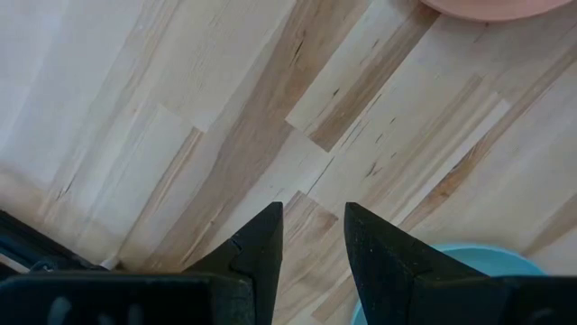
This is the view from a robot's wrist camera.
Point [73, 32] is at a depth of 22 centimeters.
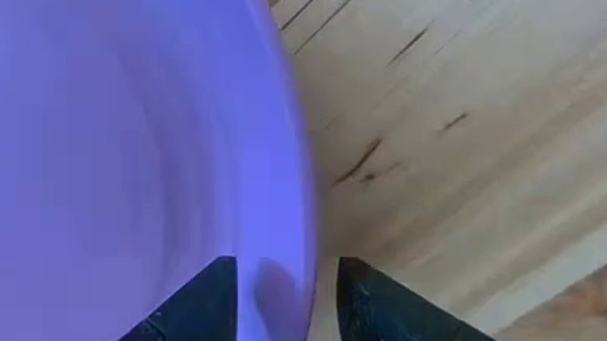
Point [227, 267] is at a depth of 10 centimeters.
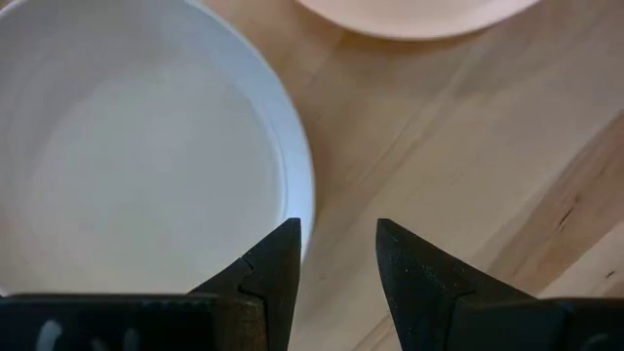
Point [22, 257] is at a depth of 21 centimeters.
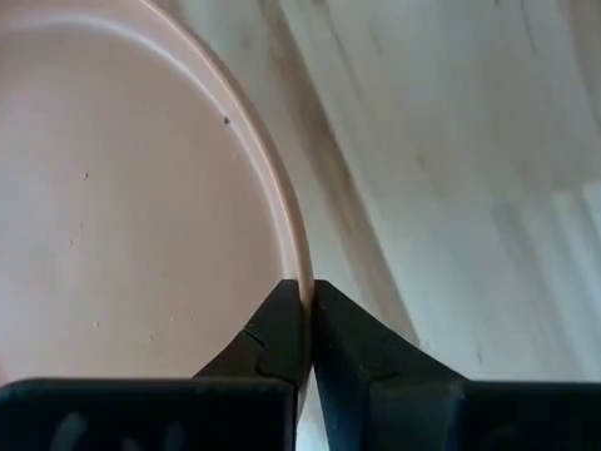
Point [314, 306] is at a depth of 9 centimeters.
